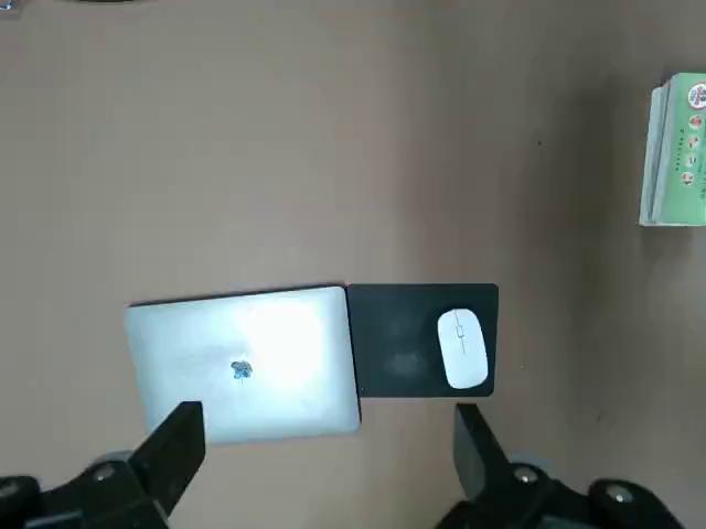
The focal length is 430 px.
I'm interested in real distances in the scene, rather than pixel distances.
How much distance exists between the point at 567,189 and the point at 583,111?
0.097 m

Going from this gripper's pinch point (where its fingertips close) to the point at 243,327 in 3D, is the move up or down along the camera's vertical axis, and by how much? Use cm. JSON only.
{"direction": "down", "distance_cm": 2.7}

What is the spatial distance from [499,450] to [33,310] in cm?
67.8

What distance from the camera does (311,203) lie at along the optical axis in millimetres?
559

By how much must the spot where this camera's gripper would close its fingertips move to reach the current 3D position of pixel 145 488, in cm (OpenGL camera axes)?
(-4.3, -0.3, 5.2)

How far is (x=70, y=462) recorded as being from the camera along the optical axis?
2.052 ft

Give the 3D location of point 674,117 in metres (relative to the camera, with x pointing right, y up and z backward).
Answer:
(0.378, 0.182, -0.502)

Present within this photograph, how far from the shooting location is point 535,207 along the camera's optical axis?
21.95 inches

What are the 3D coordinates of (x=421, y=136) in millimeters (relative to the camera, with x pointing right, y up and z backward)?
(85, 171, -543)

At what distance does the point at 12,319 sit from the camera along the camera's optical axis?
589 millimetres

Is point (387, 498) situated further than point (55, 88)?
Yes

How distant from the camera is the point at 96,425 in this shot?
0.615 meters

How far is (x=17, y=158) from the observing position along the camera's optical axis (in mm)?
552

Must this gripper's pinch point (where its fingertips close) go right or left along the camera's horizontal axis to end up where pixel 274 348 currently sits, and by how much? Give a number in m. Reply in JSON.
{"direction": "left", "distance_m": 0.102}

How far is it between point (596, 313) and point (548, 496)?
1.869 ft

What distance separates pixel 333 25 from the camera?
0.522 metres

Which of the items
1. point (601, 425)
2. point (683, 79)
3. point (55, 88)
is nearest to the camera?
point (683, 79)

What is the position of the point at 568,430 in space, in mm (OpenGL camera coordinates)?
(307, -229, -609)

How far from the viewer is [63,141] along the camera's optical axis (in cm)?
54.8

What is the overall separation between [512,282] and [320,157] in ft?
0.997

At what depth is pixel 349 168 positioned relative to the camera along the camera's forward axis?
551mm

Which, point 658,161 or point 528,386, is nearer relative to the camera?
point 658,161

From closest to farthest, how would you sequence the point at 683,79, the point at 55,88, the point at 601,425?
1. the point at 683,79
2. the point at 55,88
3. the point at 601,425

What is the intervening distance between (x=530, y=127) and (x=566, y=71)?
79 millimetres

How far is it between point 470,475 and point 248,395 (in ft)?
1.716

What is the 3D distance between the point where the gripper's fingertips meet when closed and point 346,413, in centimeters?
46.9
